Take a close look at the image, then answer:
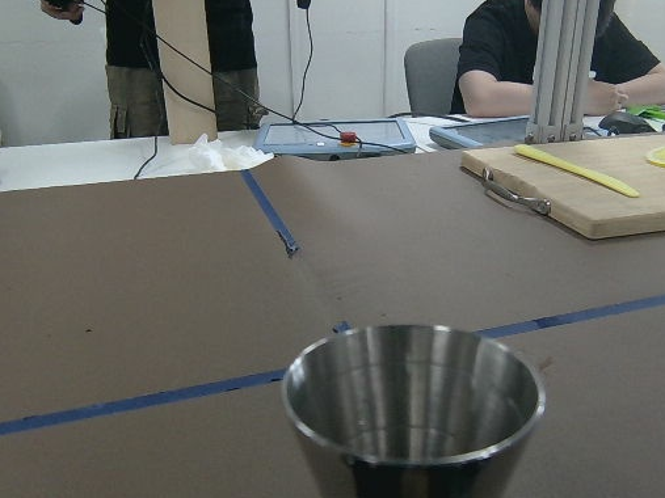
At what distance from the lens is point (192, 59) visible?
1196mm

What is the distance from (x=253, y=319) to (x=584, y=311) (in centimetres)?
20.9

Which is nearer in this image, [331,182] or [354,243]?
[354,243]

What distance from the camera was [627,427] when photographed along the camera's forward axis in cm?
28.0

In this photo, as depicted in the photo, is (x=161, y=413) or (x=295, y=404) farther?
(x=161, y=413)

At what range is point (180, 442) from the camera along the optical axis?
0.919 ft

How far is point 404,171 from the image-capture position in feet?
2.233

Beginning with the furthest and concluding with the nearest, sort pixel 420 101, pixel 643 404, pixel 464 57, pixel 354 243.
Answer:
pixel 420 101, pixel 464 57, pixel 354 243, pixel 643 404

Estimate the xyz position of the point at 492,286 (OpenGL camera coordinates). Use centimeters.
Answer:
(11.0, -2.6, -41.6)

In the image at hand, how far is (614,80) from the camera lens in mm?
1595

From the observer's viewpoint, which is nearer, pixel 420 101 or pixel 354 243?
pixel 354 243

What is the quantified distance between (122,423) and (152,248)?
0.218 metres

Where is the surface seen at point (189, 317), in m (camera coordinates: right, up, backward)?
(-0.089, -0.043, -0.386)

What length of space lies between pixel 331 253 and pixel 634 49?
145.4cm

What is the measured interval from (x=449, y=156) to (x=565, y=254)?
0.958 feet

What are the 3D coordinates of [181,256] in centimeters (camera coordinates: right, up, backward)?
(-11.6, -0.6, -47.5)

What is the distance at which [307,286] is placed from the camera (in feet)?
1.387

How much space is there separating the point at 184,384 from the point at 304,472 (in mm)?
92

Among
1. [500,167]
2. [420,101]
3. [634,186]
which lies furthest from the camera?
[420,101]

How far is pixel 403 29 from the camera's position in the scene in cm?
262.3

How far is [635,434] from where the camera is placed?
275mm

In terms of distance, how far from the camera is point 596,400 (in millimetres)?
299

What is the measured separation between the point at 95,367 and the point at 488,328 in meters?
0.226
